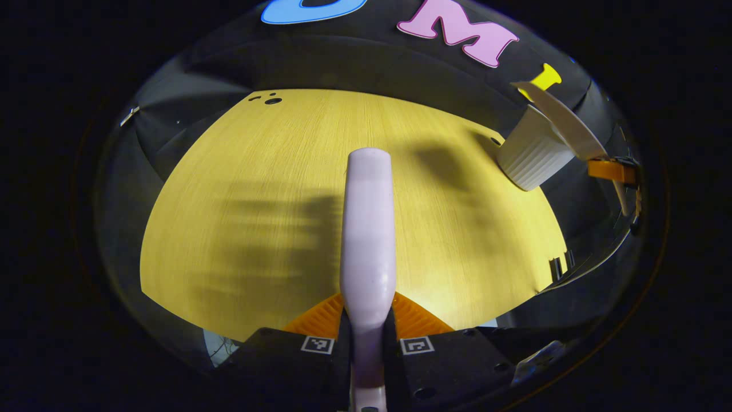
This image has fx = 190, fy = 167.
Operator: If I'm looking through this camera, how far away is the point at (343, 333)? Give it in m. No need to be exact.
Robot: 0.08 meters
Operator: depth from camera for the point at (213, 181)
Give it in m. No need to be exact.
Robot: 0.22 meters
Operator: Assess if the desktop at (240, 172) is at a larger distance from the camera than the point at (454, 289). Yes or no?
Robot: yes
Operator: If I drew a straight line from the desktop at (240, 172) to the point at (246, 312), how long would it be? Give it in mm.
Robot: 236 millimeters
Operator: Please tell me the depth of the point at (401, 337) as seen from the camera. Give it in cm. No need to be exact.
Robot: 7 centimeters
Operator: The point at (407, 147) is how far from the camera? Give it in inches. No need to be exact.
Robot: 14 inches
